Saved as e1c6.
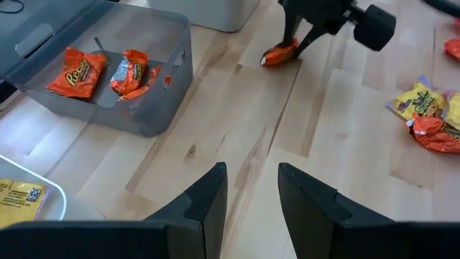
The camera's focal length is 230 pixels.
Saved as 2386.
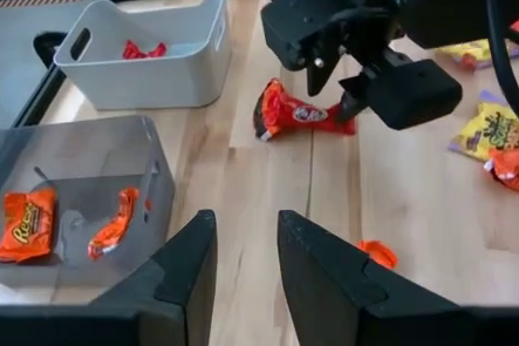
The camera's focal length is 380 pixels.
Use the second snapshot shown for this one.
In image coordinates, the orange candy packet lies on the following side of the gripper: left.
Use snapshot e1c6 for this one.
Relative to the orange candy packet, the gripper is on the left.
